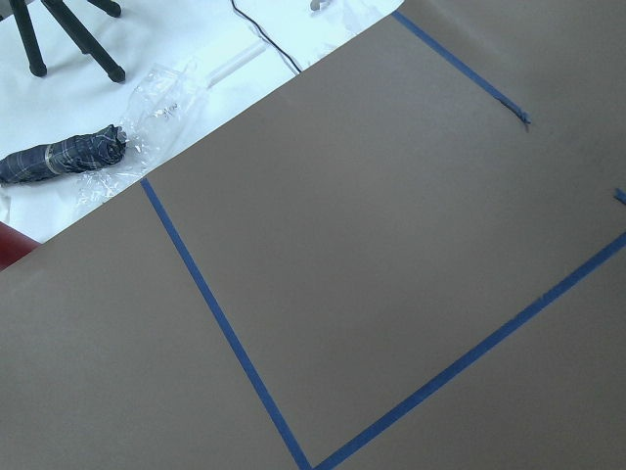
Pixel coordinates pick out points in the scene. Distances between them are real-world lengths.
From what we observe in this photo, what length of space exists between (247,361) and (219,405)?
1.94 inches

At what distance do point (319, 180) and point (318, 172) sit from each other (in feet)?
0.04

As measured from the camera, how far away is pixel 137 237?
1.801 ft

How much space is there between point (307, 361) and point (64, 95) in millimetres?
703

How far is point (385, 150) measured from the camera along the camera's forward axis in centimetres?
53.1

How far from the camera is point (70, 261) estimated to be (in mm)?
553

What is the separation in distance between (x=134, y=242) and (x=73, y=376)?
161 mm

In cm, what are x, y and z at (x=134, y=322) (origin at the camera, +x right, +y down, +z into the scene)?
(-19.8, 9.4, 50.3)

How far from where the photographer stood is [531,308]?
0.43m

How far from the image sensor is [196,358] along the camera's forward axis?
47.3 cm

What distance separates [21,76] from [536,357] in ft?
3.25

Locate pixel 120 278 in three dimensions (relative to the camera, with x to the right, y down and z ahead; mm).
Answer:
(-224, 48, 530)

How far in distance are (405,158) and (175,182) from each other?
28.4cm

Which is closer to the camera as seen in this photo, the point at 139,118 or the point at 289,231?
the point at 289,231

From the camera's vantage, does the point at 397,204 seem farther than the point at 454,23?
No

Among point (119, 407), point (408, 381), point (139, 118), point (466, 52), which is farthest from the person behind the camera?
point (139, 118)

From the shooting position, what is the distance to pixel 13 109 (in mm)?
842

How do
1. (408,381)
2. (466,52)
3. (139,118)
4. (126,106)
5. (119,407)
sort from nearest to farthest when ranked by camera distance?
(408,381) < (119,407) < (466,52) < (139,118) < (126,106)

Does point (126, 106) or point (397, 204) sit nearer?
point (397, 204)

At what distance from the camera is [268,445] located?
424mm

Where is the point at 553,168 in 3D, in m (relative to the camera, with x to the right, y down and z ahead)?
(0.254, -0.073, 0.483)

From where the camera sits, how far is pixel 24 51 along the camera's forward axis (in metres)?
0.91

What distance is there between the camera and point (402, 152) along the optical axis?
1.726 feet
